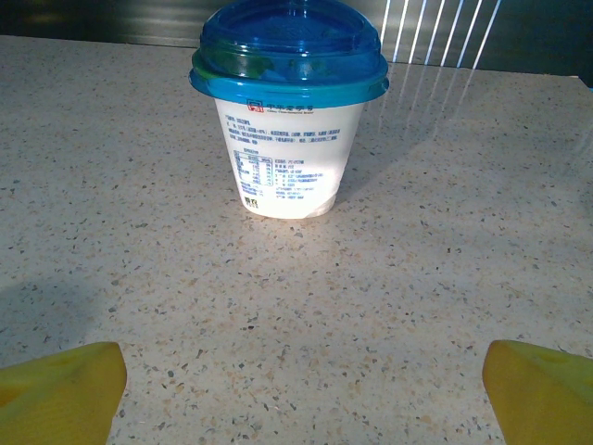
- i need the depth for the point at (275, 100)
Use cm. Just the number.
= 16.3
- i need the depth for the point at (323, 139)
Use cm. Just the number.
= 18.7
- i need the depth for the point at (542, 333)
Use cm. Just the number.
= 19.0
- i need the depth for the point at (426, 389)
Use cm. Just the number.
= 16.8
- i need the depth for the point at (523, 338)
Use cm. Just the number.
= 18.7
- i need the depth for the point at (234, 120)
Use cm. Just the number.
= 18.0
